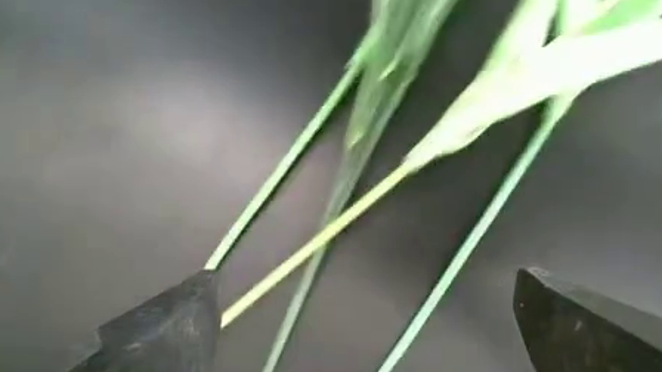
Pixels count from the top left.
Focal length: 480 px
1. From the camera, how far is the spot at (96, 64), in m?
0.238 m
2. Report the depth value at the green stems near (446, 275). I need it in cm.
20.7 cm
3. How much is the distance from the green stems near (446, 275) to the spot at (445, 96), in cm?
7.7 cm
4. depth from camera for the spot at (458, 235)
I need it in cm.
20.7 cm
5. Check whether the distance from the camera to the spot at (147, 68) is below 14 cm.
nope
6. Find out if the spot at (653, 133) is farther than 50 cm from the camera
nope
